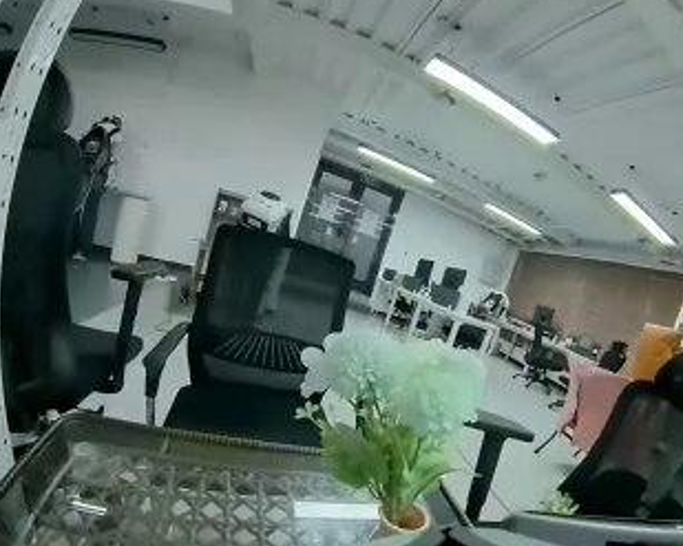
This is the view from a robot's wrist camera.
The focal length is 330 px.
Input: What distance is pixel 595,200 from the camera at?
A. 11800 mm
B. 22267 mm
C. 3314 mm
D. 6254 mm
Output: C
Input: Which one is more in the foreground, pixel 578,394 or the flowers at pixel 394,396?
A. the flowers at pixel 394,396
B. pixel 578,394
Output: A
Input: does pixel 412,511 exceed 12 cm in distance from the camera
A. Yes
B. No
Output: A
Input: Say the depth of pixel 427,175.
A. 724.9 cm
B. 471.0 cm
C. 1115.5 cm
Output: B
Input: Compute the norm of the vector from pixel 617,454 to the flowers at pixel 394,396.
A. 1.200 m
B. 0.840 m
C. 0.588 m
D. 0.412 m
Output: B
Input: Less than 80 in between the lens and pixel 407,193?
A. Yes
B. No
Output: B
